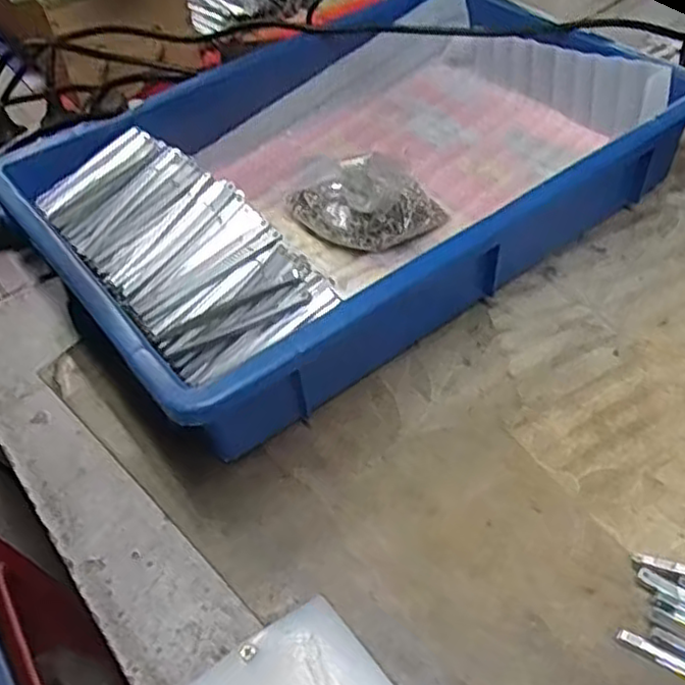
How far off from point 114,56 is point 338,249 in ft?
0.962

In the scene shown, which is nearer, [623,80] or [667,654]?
[667,654]

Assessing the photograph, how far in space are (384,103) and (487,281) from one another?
0.796 feet

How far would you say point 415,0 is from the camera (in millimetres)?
619

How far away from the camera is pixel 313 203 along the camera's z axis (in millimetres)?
514

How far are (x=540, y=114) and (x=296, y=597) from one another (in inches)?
17.04

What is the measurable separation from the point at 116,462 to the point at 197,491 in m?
0.053

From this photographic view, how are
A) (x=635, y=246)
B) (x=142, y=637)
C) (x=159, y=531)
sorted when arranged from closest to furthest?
(x=142, y=637) → (x=159, y=531) → (x=635, y=246)

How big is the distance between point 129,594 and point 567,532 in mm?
224

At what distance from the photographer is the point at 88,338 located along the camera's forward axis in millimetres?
489

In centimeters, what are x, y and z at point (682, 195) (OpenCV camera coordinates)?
(25.0, -10.8, 53.4)

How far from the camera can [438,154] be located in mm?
575

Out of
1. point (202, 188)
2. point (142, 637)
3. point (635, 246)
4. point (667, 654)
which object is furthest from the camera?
point (635, 246)

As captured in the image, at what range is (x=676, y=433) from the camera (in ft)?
1.318

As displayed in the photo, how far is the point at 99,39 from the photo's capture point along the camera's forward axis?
0.630 m

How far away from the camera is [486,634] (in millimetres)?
339

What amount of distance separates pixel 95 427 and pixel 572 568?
27.8 centimetres

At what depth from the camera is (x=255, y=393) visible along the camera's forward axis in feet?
1.211

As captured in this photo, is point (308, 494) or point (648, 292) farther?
point (648, 292)

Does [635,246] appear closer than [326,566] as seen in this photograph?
No

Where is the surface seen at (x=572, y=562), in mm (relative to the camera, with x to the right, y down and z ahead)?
(115, 110, 358)

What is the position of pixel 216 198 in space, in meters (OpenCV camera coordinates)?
(-0.072, -0.082, 0.428)

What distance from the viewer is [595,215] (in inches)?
19.51
